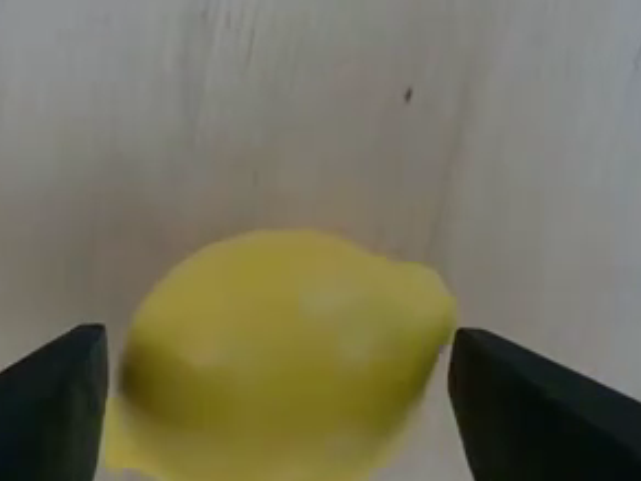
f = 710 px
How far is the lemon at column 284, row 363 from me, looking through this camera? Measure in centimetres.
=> Approximately 10.4 cm.
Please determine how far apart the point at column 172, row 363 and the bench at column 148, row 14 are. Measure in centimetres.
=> Approximately 5.9 cm.
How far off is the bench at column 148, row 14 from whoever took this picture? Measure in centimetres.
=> Approximately 11.9 cm.
